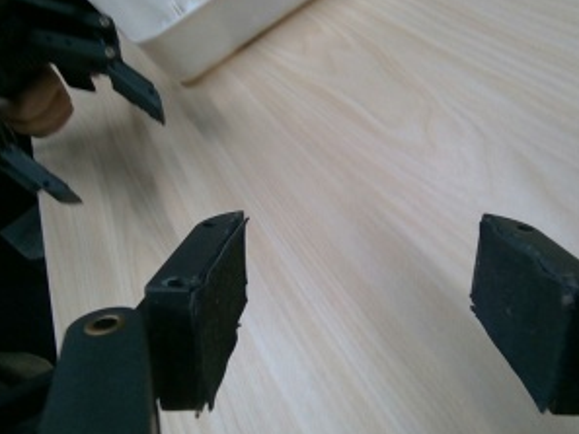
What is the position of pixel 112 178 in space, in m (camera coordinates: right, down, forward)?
(-0.135, -0.030, 0.334)

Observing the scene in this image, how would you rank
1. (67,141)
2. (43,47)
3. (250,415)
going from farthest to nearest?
(67,141) → (43,47) → (250,415)

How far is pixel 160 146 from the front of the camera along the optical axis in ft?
1.07

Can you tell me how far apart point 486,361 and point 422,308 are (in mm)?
31

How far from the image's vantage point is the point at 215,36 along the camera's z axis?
0.32 metres

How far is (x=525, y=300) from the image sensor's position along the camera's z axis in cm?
7.9

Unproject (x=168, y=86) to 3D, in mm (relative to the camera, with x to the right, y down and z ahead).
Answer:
(-103, -113, 371)

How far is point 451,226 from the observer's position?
0.19 metres

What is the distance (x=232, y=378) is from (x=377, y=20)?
248 millimetres

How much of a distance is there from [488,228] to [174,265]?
0.221ft

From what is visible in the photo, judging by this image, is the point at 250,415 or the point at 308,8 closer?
the point at 250,415

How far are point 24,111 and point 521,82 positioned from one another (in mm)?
298

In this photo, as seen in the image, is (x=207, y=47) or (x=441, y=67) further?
(x=207, y=47)

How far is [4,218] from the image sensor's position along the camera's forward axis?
136.1 centimetres

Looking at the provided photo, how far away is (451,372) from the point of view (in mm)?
156

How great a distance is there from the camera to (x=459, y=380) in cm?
15.4

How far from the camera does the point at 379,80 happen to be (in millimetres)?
258

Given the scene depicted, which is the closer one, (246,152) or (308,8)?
(246,152)

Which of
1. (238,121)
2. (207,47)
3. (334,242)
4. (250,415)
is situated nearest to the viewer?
(250,415)

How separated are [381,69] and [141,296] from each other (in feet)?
0.66

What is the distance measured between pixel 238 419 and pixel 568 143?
190 mm

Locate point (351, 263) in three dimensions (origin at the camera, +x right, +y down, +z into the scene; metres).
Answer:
(0.030, 0.022, 0.200)

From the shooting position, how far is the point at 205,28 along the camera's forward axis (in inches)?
12.41
